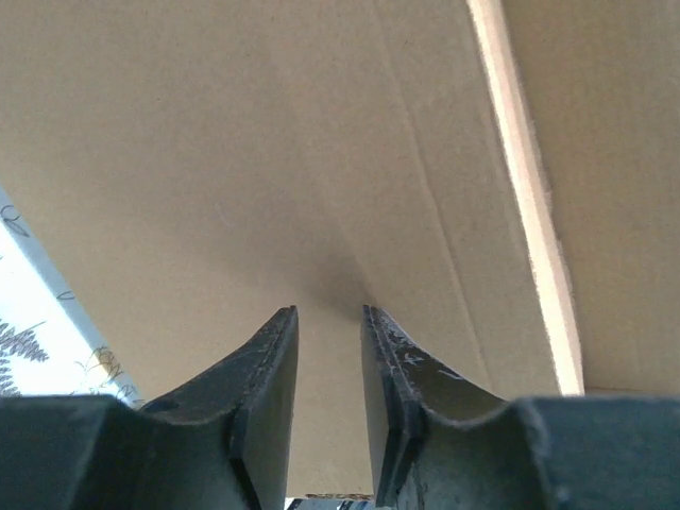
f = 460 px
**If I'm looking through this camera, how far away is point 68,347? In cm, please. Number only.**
20.3

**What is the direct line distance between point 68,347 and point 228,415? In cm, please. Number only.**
17.9

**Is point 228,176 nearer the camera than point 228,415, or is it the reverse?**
point 228,415

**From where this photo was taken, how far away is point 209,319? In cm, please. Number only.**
17.7

